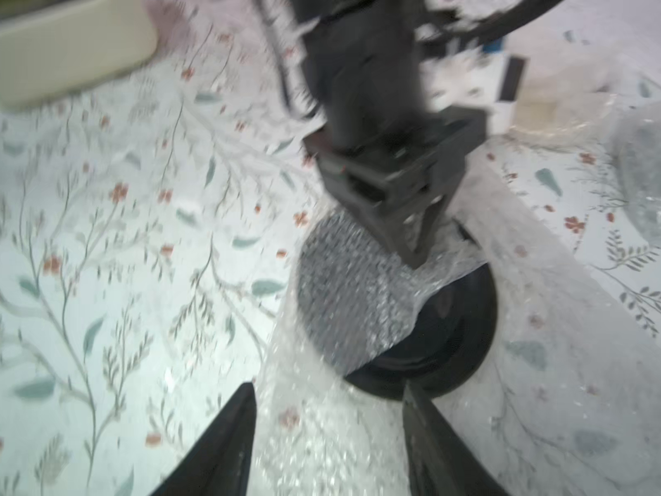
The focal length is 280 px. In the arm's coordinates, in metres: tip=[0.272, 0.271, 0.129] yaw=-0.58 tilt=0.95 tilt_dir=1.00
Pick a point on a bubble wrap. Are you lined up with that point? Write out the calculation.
Bubble wrap: at (361, 295)
Where the gripper would land if lowered straight down: (331, 401)
Gap right in the image ~ 0.024 m
Gap up in the image ~ 0.072 m
Image right, in the arm's axes = (cos(yaw), sin(yaw)) = (cos(-0.58), sin(-0.58)) = (0.836, -0.548)
Image up, in the arm's axes = (-sin(yaw), cos(yaw)) = (0.548, 0.836)
Move = gap right * image right + gap up * image up = 0.024 * (0.836, -0.548) + 0.072 * (0.548, 0.836) = (0.060, 0.047) m
Goal = tip + move = (0.272, 0.271) + (0.060, 0.047) = (0.332, 0.318) m
Length of the move = sqrt(0.060**2 + 0.047**2) = 0.076 m
Lined up (within 0.02 m)? 0.076 >= 0.02, so no
